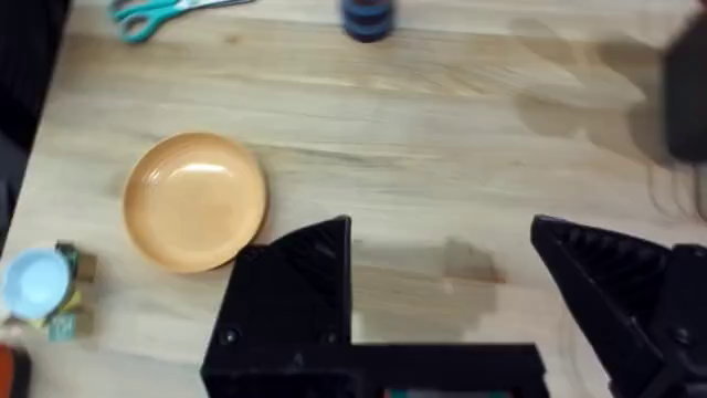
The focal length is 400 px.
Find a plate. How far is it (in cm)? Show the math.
Location: (194, 197)
Edges: (143, 252), (246, 149)
Apparent size = √((246 − 143)² + (252 − 149)²) = 146 px
Real size ≈ 18.0 cm
Distance from the camera = focal length × real size / apparent size = 400 × 18.0 / 146 = 49.3 cm
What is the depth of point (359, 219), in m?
0.498
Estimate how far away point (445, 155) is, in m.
0.510
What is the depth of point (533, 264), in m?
0.473
